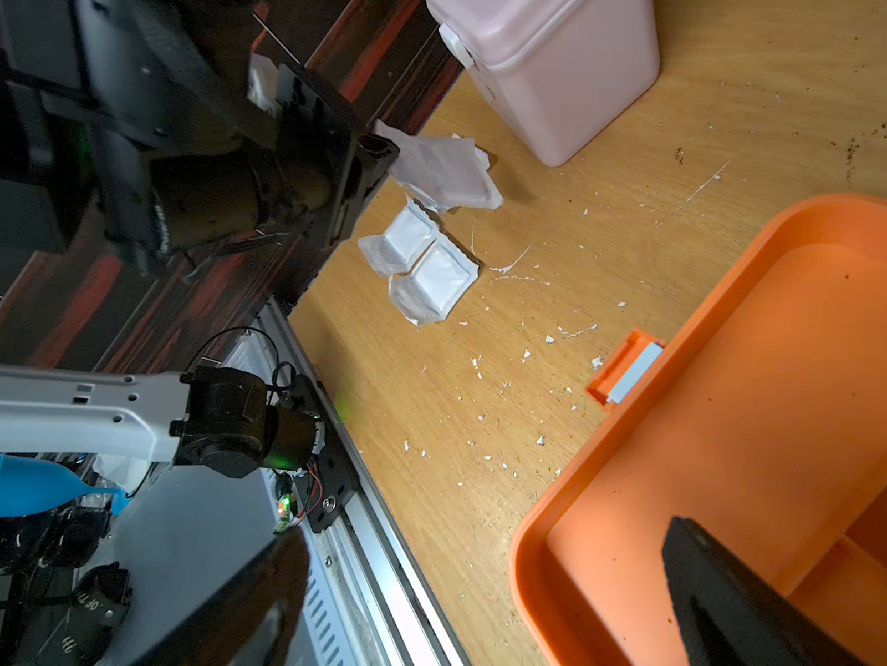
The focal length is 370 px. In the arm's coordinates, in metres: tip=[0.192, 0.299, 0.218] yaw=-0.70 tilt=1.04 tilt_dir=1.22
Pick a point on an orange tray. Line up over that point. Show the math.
Orange tray: at (806, 375)
Going straight down, the gripper lands at: (597, 541)
Error right in the picture ≈ 0.097 m
Error up in the picture ≈ 0.060 m
Picture right, in the arm's axes = (cos(yaw), sin(yaw)) = (cos(-0.70), sin(-0.70)) = (0.765, -0.644)
Picture up, in the arm's axes = (-sin(yaw), cos(yaw)) = (0.644, 0.765)
Move = error right × picture right + error up × picture up = 0.097 × (0.765, -0.644) + 0.060 × (0.644, 0.765) = (0.113, -0.017) m
Goal = tip + move = (0.192, 0.299) + (0.113, -0.017) = (0.305, 0.282) m
Distance to move = √(0.113² + (-0.017)²) = 0.114 m
Lined up before the move (within 0.02 m)? 0.114 ≥ 0.02, so no
